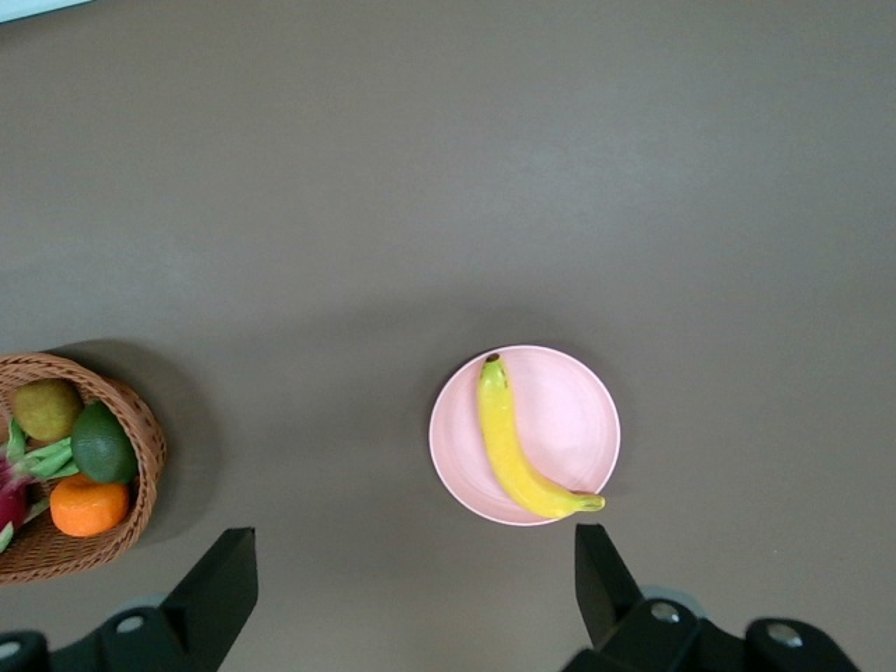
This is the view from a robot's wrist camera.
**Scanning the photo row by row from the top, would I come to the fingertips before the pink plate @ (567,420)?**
No.

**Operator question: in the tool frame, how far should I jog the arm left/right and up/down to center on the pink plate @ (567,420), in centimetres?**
13.8 cm to the right, 7.5 cm down.

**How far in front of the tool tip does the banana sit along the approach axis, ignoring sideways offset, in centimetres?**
About 38.4 cm.

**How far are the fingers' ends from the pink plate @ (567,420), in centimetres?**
About 43.4 cm.

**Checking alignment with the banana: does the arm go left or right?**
Right.

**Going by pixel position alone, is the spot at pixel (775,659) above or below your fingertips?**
Below.

